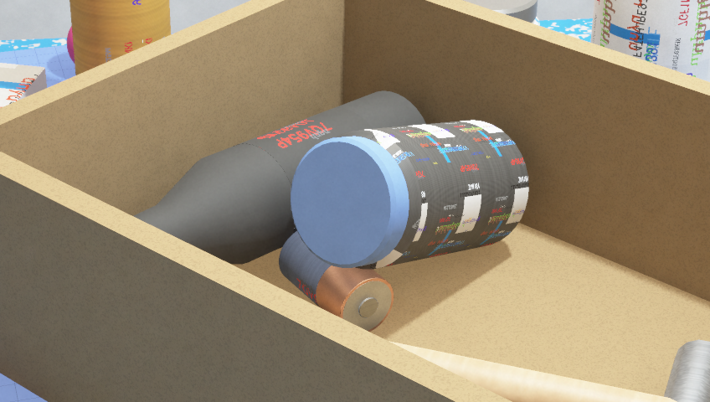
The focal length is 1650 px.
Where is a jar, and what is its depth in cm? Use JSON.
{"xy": [408, 193], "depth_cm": 80.7}
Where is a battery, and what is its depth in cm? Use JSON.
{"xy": [337, 286], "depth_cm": 83.7}
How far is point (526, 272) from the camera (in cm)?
90.2
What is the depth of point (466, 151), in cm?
85.7
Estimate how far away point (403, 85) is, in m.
0.966
